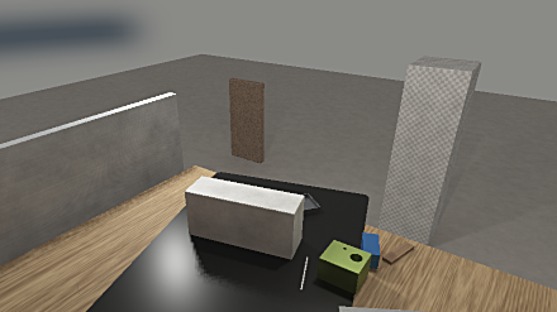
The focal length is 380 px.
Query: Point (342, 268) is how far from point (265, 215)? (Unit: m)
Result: 0.140m
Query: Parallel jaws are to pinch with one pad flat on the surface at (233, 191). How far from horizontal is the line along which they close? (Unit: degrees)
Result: 90°
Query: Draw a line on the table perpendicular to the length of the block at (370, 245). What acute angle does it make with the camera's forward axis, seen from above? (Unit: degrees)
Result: 80°
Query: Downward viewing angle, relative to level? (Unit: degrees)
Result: 25°
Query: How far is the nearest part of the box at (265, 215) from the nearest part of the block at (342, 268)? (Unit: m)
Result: 0.052m
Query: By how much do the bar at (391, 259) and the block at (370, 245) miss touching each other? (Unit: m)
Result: 0.008m
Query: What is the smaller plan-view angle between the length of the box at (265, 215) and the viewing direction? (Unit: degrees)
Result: 72°
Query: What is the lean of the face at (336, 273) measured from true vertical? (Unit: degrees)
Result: 1°
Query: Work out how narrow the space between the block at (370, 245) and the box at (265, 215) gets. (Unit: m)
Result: 0.100m
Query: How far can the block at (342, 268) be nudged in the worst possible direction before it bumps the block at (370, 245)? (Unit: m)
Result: 0.009m
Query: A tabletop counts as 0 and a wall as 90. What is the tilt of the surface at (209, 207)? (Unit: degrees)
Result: 90°
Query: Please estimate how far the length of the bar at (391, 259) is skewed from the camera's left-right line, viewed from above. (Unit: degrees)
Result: 42°
